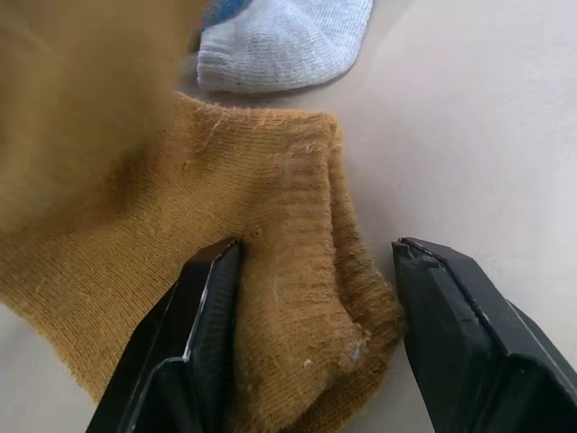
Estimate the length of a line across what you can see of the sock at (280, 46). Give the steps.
Physical size ≈ 6.1 cm
Edges: (200, 46), (360, 46)
Apparent size = 360 - 200 = 160 px
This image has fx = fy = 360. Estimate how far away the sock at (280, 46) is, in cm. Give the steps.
Depth = focal length × physical size / apparent size = 360 × 6.1 / 160 = 13.7 cm
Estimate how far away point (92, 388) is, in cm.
8.7
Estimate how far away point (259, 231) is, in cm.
9.6
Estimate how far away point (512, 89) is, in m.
0.124
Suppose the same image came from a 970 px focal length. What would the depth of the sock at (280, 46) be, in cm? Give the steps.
Depth = focal length × physical size / apparent size = 970 × 6.1 / 160 = 37.0 cm
